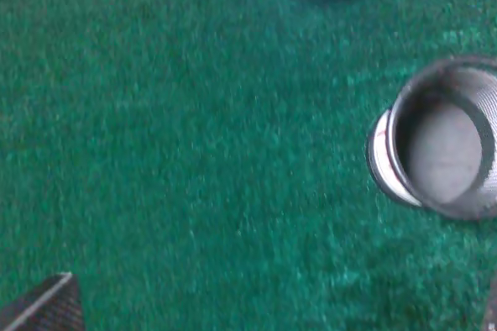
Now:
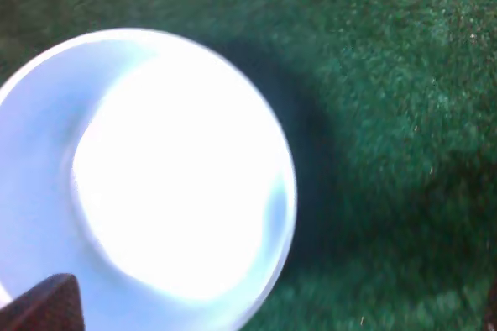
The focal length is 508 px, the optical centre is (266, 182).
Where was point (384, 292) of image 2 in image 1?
[412, 25]
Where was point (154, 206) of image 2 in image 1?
out of view
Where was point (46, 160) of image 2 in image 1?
out of view
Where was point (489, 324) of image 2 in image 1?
on the gripper
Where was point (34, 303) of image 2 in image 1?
on the gripper
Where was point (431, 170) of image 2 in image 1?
out of view
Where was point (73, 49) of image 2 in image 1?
out of view
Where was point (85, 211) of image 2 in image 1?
out of view
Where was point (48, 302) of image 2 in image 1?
on the gripper
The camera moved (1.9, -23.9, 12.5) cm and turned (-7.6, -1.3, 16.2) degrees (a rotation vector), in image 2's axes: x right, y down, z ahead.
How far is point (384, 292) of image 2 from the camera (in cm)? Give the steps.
Match in image 1: (412, 25)
Lens distortion: small
Corrected for the turn = (412, 25) rotated by (7.6, 1.3, -16.2) degrees = (370, -92)
Parallax in y = -92 − 292 = -384 px
Pixels from centre = -92 − 182 = -274 px
Depth = (focal length × move down − pixels from centre × move ahead) ÷ parallax = (508 × (-23.9) − (-274) × 12.5) ÷ (-384) = (-12141.2 − (-3425)) ÷ (-384) = -8716.2 ÷ (-384) = 22.7 cm
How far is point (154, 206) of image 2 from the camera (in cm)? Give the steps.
Match in image 1: out of view, so can't triangulate
Estimated depth ≈ 22.7 cm
